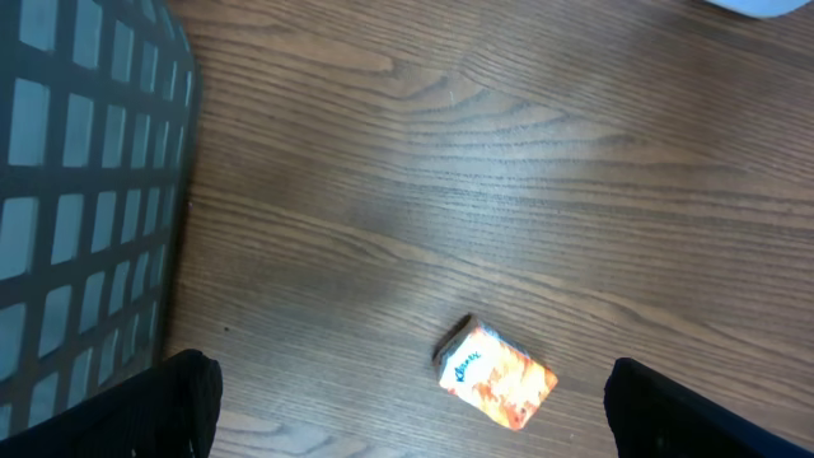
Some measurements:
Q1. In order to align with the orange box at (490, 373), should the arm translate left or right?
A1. right

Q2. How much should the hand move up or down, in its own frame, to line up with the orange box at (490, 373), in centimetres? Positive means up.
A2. -14.8

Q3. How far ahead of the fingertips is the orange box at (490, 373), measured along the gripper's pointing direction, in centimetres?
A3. 14.8

